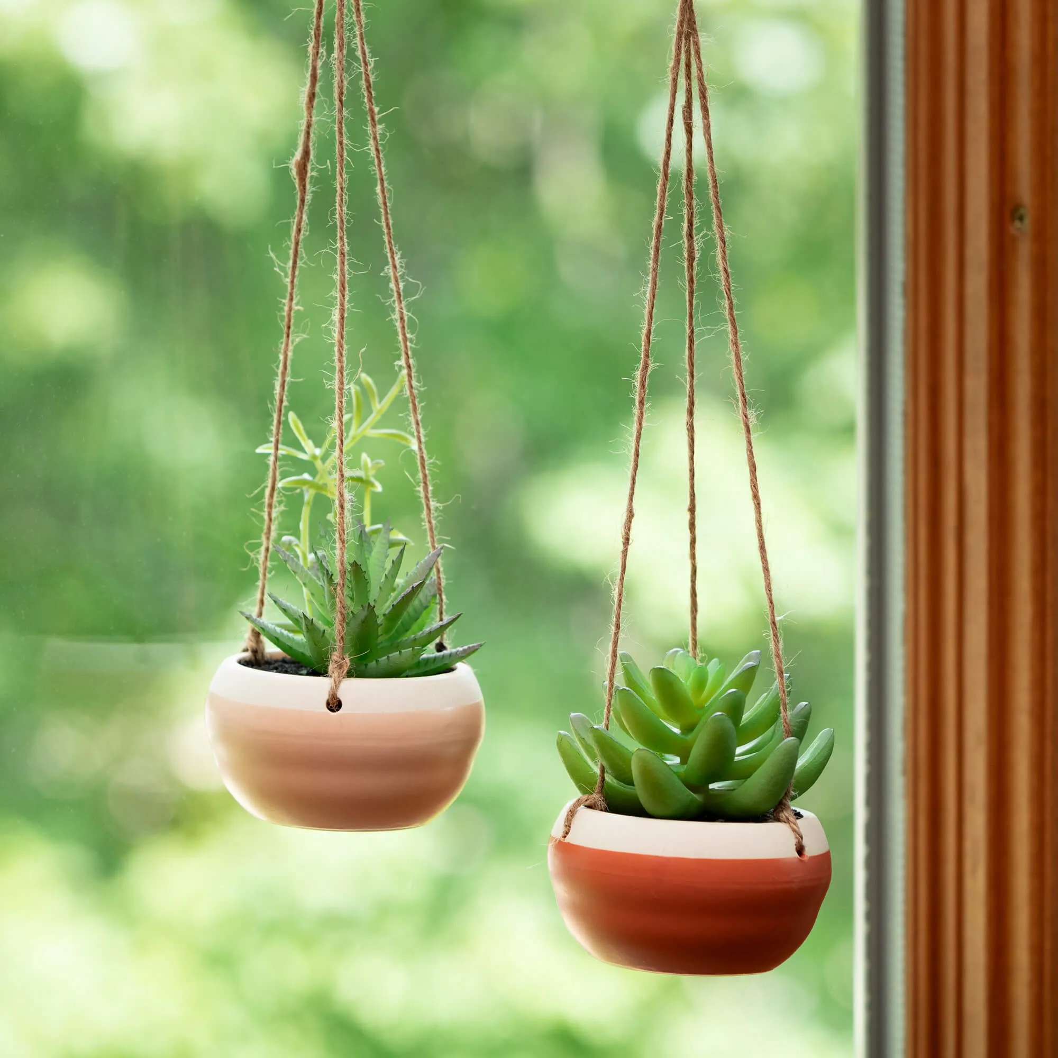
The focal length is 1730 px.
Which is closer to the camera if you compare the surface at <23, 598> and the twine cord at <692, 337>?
The twine cord at <692, 337>.
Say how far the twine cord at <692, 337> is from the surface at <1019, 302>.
About 219 mm.
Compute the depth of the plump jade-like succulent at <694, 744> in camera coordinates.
About 632 mm.
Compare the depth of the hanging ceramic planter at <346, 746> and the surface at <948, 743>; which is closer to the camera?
The hanging ceramic planter at <346, 746>.
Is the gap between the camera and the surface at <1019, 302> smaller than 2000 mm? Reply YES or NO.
YES.
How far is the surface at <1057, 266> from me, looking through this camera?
About 820 mm.
